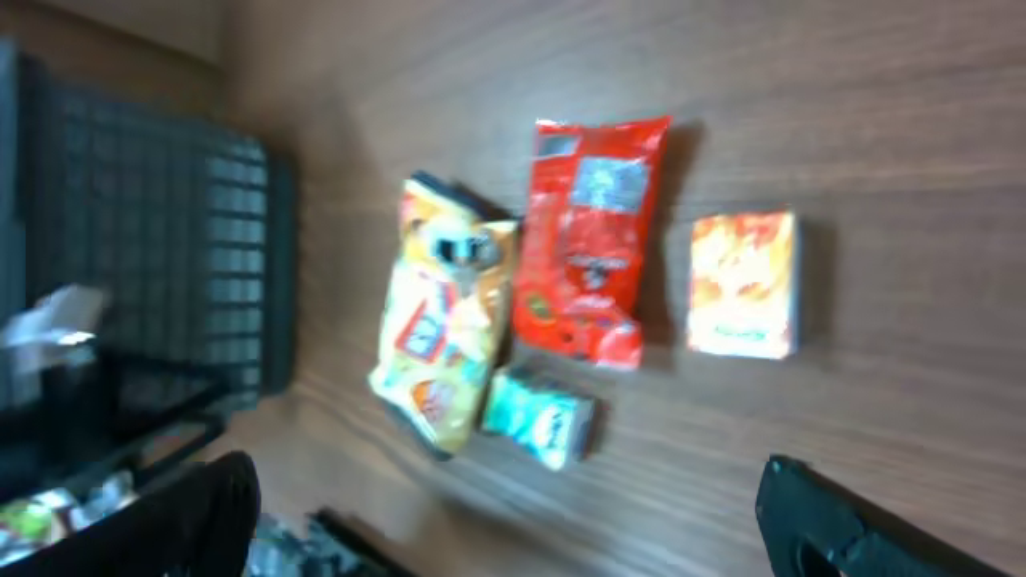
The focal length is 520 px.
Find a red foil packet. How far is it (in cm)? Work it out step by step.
Position in the image: (597, 161)
Endpoints: (573, 356), (602, 127)
Size in the image = sqrt((602 - 573)**2 + (356 - 127)**2) = 231 px
Real size ~ 15.0 cm
Distance from the camera = focal length * real size / size in the image = 520 * 15.0 / 231 = 33.8 cm
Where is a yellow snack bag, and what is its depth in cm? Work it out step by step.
Position in the image: (446, 305)
Endpoints: (421, 438), (466, 195)
Size in the image = sqrt((466 - 421)**2 + (438 - 195)**2) = 247 px
Real size ~ 20.0 cm
Distance from the camera = focal length * real size / size in the image = 520 * 20.0 / 247 = 42.1 cm
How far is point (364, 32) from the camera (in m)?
0.563
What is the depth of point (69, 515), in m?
0.318
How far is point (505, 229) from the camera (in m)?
0.370
